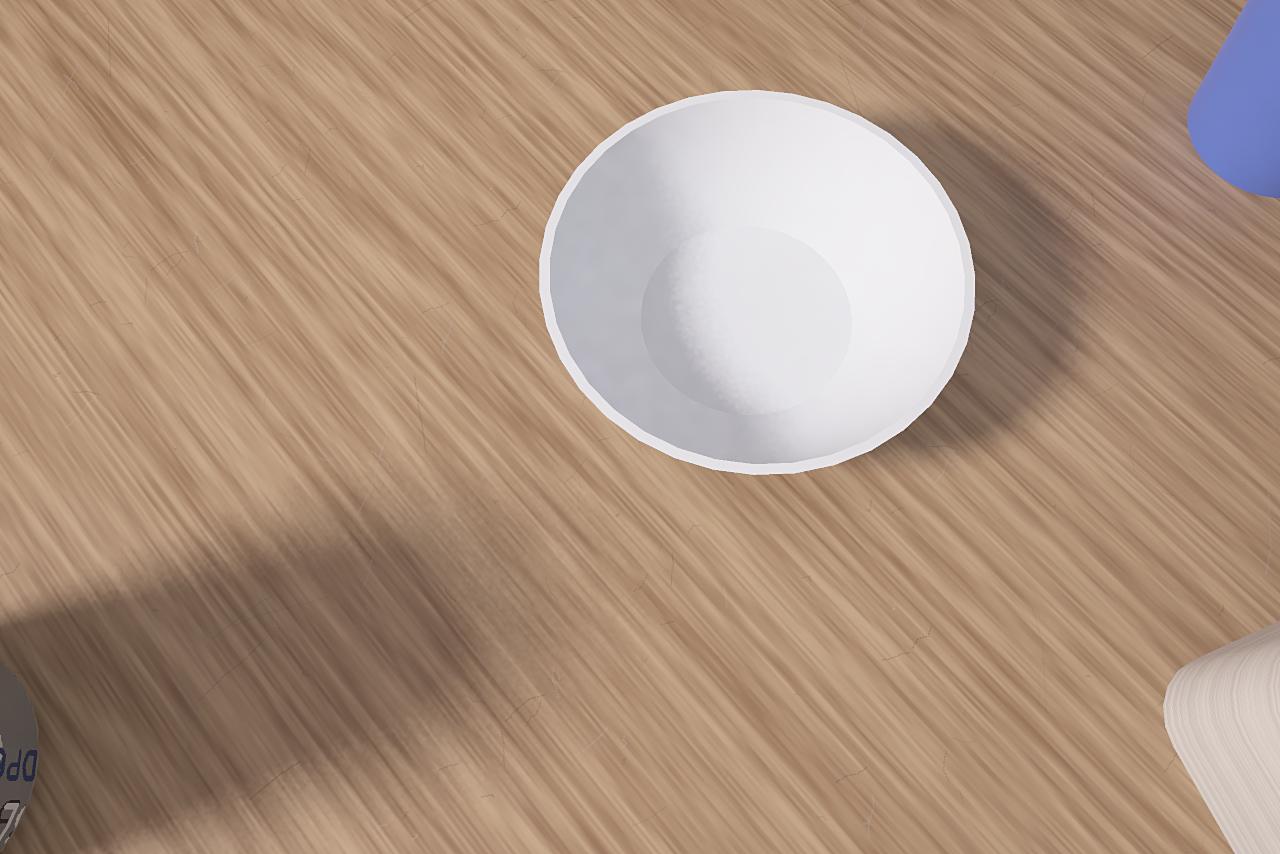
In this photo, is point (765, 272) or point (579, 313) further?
point (765, 272)

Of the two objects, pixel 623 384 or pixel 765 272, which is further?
pixel 765 272

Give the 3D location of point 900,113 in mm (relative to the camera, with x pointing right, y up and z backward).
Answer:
(92, 111, -350)

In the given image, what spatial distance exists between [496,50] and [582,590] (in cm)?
20.1

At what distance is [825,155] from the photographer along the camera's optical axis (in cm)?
31.7

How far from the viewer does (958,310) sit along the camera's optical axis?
28.6 cm

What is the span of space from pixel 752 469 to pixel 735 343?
0.061 meters

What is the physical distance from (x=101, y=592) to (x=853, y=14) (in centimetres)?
32.0

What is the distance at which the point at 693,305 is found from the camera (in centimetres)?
32.0

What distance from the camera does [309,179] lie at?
1.124 ft

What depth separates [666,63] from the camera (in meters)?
0.359

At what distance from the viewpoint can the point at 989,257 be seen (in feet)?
1.082

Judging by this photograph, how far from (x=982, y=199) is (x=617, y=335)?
0.136 meters

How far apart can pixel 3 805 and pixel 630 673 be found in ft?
0.549

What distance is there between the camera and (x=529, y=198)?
1.113ft

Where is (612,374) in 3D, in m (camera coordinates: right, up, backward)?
(-0.008, 0.016, -0.296)

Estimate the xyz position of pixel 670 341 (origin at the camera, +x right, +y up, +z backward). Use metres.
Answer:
(0.010, 0.027, -0.315)

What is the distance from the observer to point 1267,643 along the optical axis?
24.7cm

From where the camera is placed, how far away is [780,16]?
366mm

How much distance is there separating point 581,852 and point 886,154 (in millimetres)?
222
